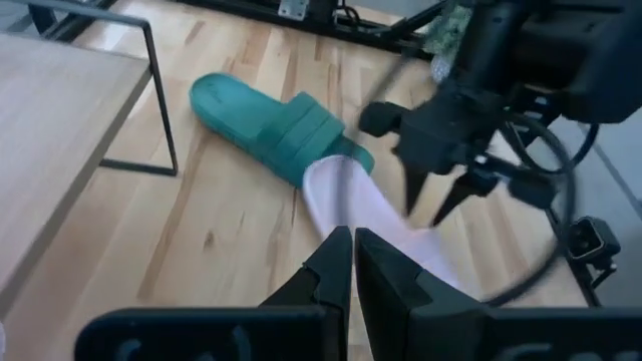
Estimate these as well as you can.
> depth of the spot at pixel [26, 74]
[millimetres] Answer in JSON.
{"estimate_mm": 227}
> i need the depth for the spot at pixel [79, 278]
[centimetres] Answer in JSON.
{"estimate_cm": 28.5}
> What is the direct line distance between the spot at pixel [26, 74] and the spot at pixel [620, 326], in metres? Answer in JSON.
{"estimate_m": 0.323}
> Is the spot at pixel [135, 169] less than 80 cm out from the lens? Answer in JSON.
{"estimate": true}
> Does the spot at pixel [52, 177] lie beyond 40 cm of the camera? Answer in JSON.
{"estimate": false}
